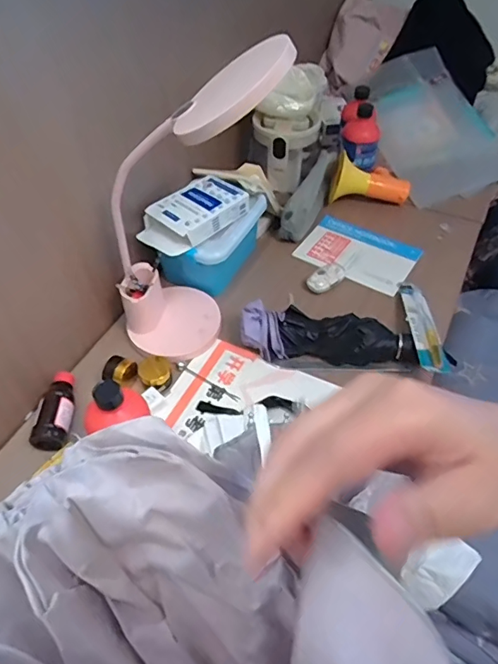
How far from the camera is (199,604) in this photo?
0.22 metres

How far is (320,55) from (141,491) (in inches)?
51.16

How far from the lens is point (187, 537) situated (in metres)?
0.22

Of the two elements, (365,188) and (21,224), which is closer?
(21,224)

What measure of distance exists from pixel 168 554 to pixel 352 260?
28.63 inches

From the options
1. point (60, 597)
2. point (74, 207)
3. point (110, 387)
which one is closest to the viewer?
point (60, 597)

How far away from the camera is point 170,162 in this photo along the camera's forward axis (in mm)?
867

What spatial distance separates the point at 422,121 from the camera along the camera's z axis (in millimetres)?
1100

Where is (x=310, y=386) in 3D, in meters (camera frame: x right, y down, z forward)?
(0.089, 0.079, 0.714)

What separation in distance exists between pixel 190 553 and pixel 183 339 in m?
0.55

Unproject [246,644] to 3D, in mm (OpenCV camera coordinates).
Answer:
(-1, 147, 232)

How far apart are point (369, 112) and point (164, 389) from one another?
65.5 cm

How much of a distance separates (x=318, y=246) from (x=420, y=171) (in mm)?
478

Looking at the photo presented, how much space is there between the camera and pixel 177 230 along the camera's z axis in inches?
29.16

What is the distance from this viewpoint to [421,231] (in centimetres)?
96.1

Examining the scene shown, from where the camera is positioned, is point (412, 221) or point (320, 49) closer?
point (412, 221)

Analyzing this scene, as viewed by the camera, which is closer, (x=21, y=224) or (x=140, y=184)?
(x=21, y=224)

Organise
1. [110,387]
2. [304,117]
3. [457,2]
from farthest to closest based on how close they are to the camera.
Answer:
[457,2], [304,117], [110,387]

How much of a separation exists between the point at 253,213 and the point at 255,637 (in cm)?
69.5

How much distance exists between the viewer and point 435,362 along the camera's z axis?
66.6 centimetres

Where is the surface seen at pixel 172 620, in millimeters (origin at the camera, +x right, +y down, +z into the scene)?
(-36, 136, 232)

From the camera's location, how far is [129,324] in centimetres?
76.1

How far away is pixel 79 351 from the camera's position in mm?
737
